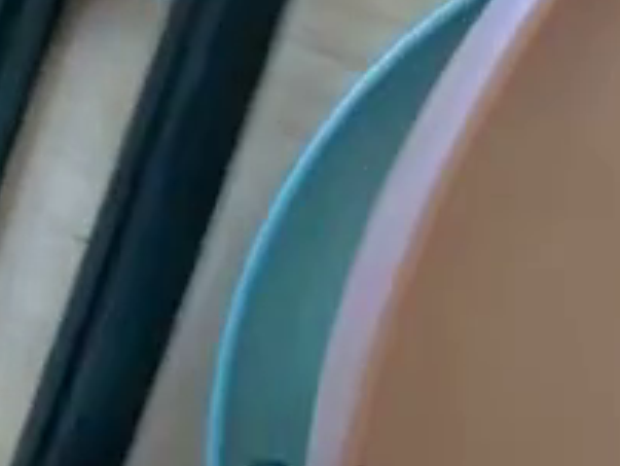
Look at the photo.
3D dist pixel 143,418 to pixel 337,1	17.3 cm
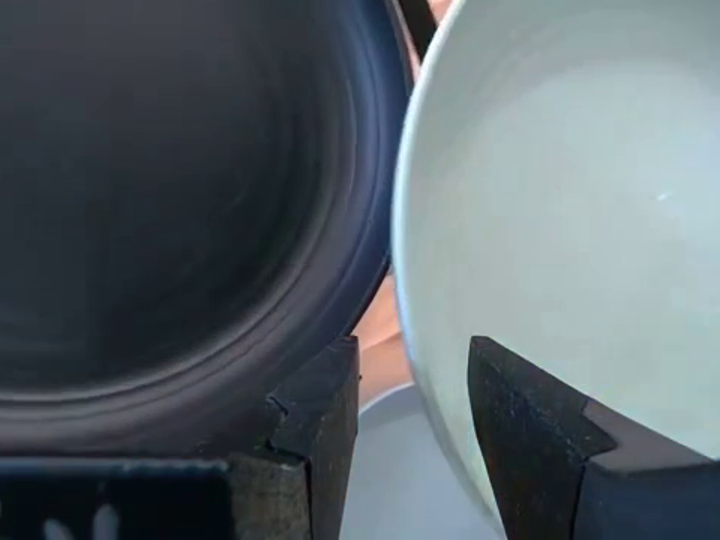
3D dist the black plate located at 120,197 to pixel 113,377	5.5 cm
